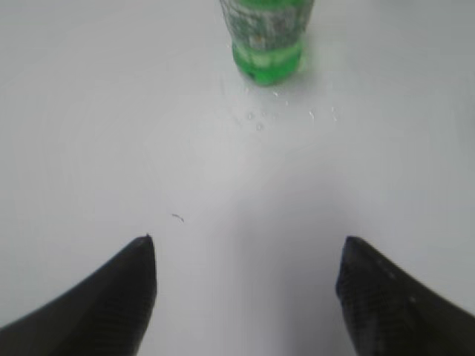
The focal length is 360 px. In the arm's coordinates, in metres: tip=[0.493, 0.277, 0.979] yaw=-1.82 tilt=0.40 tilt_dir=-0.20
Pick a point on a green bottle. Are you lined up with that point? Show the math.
Green bottle: at (266, 29)
Going straight down, the gripper lands at: (246, 212)
Error right in the image ≈ 0.012 m
Error up in the image ≈ 0.129 m
Image right, in the arm's axes = (cos(yaw), sin(yaw)) = (cos(-1.82), sin(-1.82)) = (-0.247, -0.969)
Image up, in the arm's axes = (-sin(yaw), cos(yaw)) = (0.969, -0.247)
Move = error right × image right + error up × image up = 0.012 × (-0.247, -0.969) + 0.129 × (0.969, -0.247) = (0.122, -0.043) m
Goal = tip + move = (0.493, 0.277) + (0.122, -0.043) = (0.615, 0.234) m
Length of the move = √(0.122² + (-0.043)²) = 0.129 m
Lined up (within 0.02 m)? 0.129 ≥ 0.02, so no
